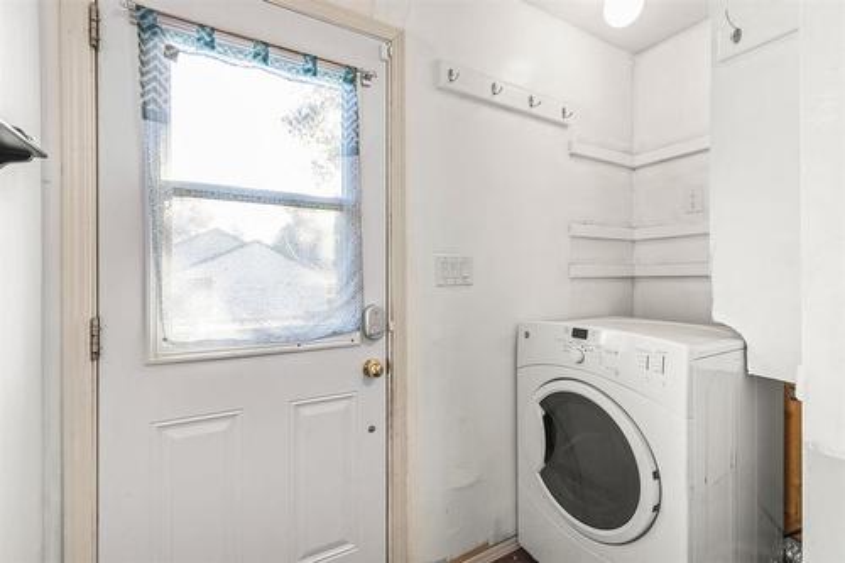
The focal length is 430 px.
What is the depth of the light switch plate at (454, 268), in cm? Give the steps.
Edges: (435, 270), (472, 270)
Physical span: about 15.0 cm
Span in pixels = 472 - 435 = 37 px
Depth = focal length * physical span / span in pixels = 430 * 15.0 / 37 = 174.3 cm
